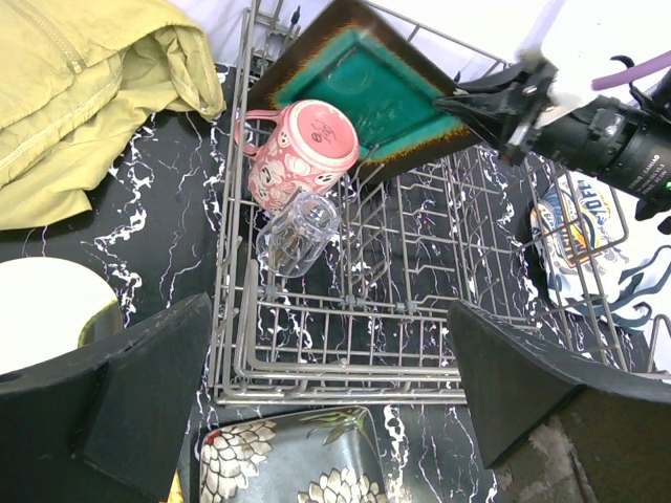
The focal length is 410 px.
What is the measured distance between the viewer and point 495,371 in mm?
108

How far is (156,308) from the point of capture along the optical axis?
0.442 m

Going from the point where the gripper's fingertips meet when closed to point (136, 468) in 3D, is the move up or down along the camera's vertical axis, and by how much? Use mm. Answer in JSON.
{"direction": "down", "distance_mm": 30}

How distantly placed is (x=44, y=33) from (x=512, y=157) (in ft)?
1.602

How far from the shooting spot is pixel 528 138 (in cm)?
29.6

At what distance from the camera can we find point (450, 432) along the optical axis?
525 mm

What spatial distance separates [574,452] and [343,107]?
0.416 m

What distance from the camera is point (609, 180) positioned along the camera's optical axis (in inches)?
12.31

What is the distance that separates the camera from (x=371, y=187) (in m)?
0.622

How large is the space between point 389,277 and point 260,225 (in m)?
0.191

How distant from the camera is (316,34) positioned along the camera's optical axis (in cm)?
34.8

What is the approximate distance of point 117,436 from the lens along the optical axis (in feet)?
0.278

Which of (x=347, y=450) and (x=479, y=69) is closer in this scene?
(x=347, y=450)

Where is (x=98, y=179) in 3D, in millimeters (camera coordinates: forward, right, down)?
(441, -260, -82)

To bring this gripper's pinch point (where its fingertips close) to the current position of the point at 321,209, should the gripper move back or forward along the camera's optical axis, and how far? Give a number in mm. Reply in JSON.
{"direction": "forward", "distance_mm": 234}

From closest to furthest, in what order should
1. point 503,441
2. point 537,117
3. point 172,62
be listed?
point 503,441 → point 537,117 → point 172,62

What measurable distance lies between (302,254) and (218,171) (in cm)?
22.0

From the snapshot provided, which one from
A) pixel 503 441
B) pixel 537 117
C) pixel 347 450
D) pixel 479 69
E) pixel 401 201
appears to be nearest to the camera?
pixel 503 441

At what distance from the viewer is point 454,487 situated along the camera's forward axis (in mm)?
499

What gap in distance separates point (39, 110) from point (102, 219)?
0.126 metres

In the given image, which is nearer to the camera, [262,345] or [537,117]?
[537,117]

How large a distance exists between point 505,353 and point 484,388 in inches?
0.73

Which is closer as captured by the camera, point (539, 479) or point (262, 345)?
point (539, 479)

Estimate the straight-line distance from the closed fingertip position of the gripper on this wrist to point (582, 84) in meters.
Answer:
0.214

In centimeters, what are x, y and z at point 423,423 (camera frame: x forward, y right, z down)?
(51.5, 10.9, 21.4)

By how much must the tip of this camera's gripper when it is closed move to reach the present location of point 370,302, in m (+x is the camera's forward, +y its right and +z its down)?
(0.383, 0.046, 0.042)

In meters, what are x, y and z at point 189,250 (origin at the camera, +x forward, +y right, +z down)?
(0.479, -0.174, -0.005)
